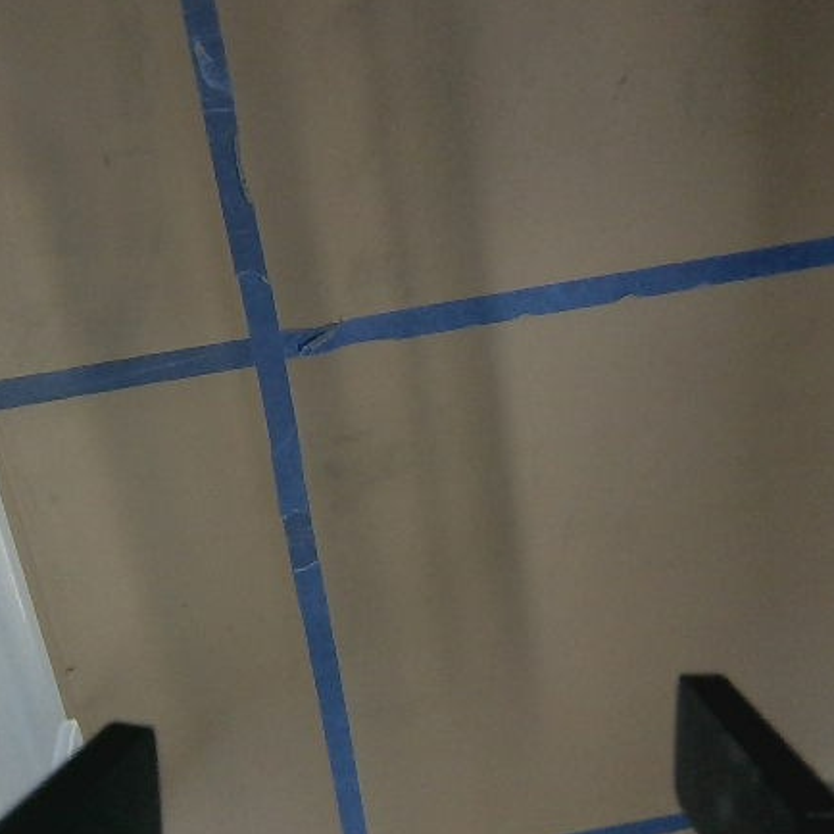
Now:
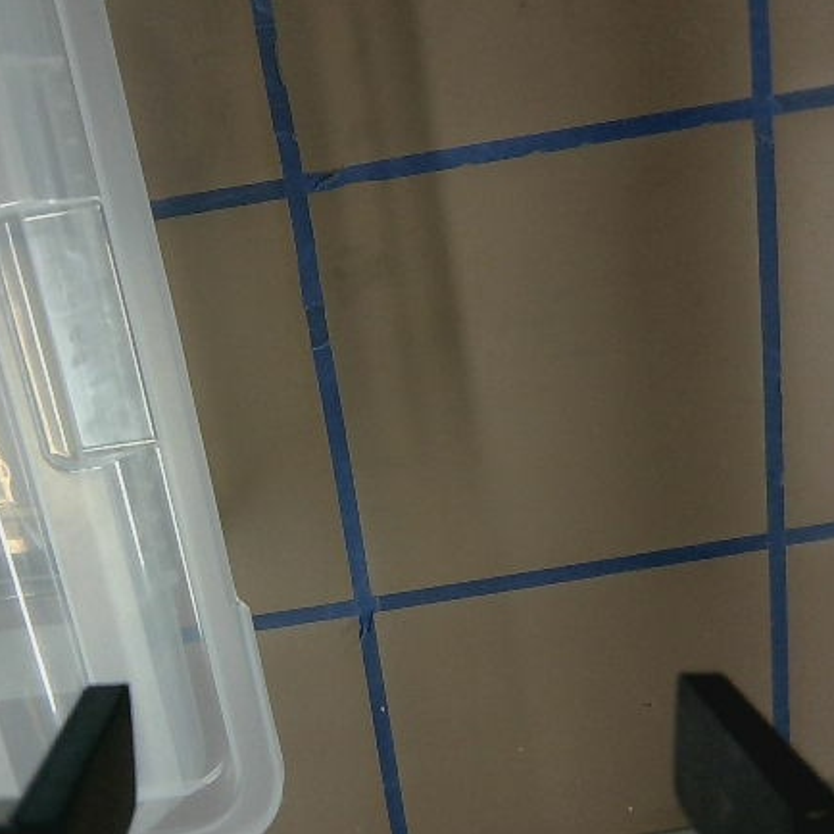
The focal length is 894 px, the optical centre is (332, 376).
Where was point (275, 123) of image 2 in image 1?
[238, 258]
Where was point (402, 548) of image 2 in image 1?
[416, 812]
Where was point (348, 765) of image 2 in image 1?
out of view
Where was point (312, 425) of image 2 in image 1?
[292, 668]
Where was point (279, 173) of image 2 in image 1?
[243, 331]
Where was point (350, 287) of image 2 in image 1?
[350, 487]
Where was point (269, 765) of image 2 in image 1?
out of view
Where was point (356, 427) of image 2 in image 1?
[355, 669]
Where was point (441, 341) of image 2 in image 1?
[479, 554]
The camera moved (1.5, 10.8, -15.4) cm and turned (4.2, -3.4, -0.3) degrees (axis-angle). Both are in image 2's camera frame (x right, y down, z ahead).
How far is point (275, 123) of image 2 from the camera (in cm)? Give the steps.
In image 1: (238, 258)
Lens distortion: small
Corrected for the turn = (238, 258) rotated by (-4.2, 3.4, 0.3) degrees = (292, 324)
Shift in y = 324 - 123 = 201 px
Pixels from centre = 324 - 376 = -52 px
Depth = (focal length * move down - pixels from centre * move ahead) / shift = (894 * 10.8 - (-52) * (-15.4)) / 201 = (9655.2 - 800.8) / 201 = 8854.4 / 201 = 44.1 cm
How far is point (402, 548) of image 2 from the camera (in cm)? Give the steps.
In image 1: (416, 812)
Lens distortion: small
Corrected for the turn = (416, 812) rotated by (-4.2, 3.4, 0.3) degrees = (472, 901)
Shift in y = 901 - 548 = 353 px
Pixels from centre = 901 - 376 = 525 px
Depth = (focal length * move down - pixels from centre * move ahead) / shift = (894 * 10.8 - 525 * (-15.4)) / 353 = (9655.2 - (-8085)) / 353 = 17740.2 / 353 = 50.3 cm
